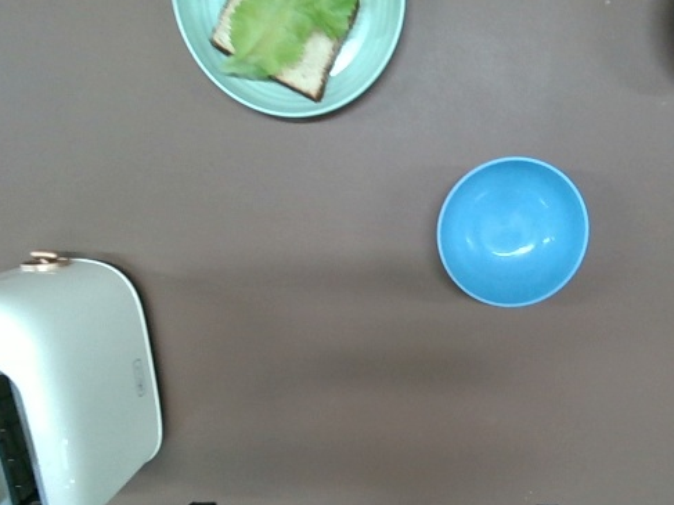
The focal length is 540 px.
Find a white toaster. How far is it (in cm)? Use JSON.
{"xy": [69, 392], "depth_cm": 42.5}
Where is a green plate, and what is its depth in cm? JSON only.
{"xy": [381, 46], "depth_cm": 47.3}
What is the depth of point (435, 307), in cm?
55.1
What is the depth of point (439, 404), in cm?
58.1
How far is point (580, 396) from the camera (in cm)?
57.6
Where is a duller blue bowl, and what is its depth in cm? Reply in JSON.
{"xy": [512, 230], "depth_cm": 51.5}
